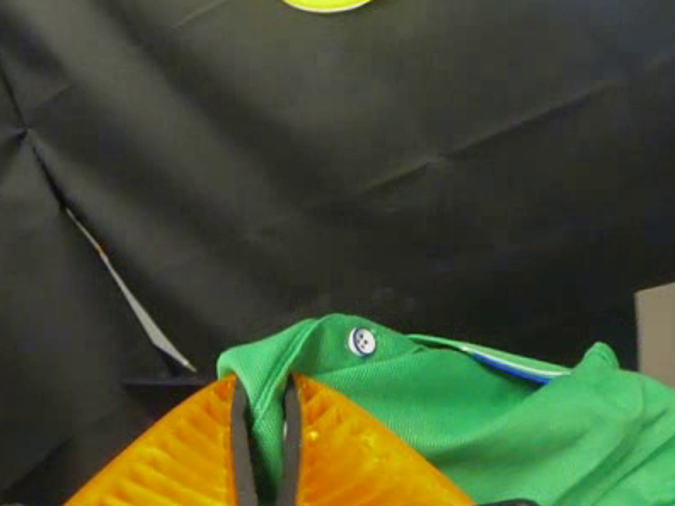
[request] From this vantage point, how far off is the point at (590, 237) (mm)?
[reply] 796 millimeters
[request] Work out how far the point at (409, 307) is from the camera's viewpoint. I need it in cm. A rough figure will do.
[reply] 91 centimeters
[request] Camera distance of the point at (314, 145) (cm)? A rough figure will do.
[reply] 82 centimeters
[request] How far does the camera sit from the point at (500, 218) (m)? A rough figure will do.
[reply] 0.82 meters
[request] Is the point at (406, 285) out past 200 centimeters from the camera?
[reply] no
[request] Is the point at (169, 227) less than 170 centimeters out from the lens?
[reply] yes
